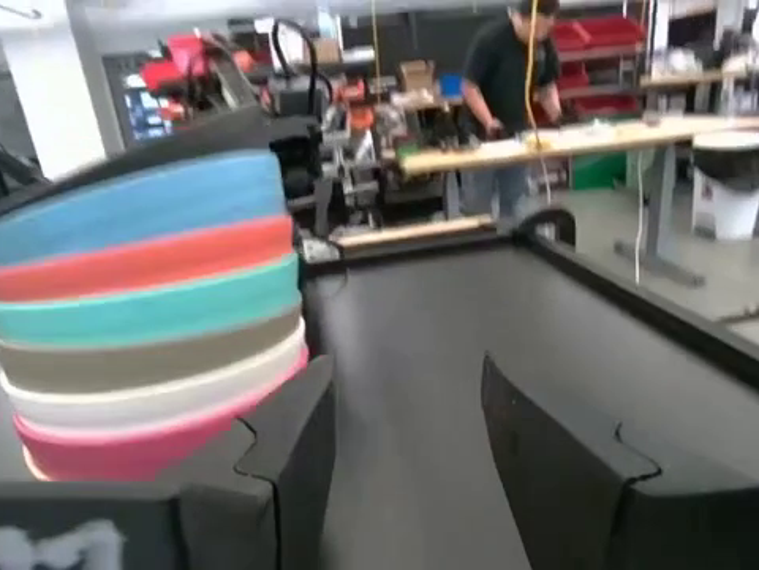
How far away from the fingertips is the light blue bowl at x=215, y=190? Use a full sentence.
The light blue bowl at x=215, y=190 lies roughly 0.13 metres from the fingertips.
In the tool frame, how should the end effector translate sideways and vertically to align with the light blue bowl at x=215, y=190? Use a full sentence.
To line the gripper up with the light blue bowl at x=215, y=190 in its own frame, it should move 0.07 metres to the left and 0.02 metres up.
